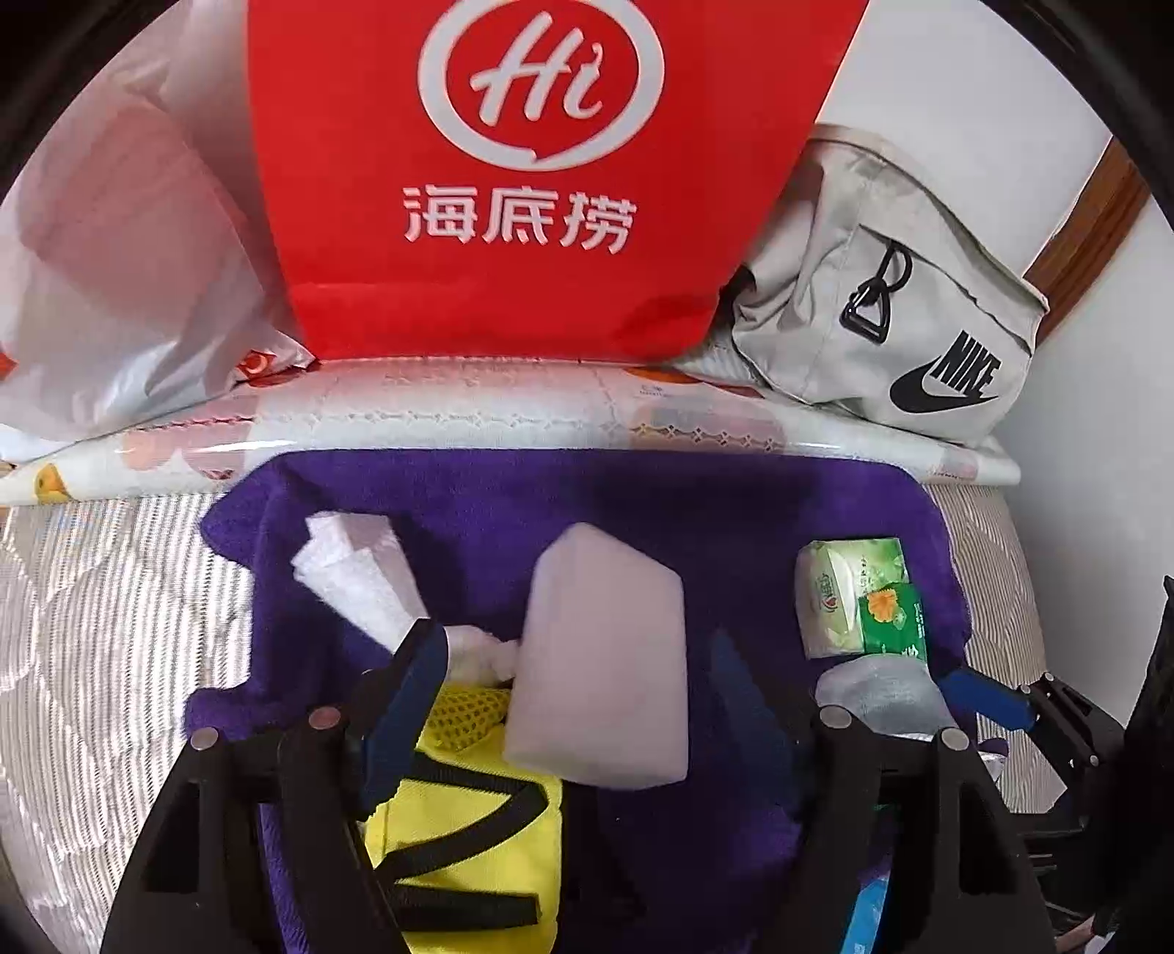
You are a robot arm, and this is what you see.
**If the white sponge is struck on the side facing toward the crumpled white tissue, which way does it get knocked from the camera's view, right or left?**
right

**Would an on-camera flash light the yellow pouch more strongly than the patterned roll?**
yes

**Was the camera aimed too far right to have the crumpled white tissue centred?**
yes

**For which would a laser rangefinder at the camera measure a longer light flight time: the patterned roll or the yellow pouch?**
the patterned roll

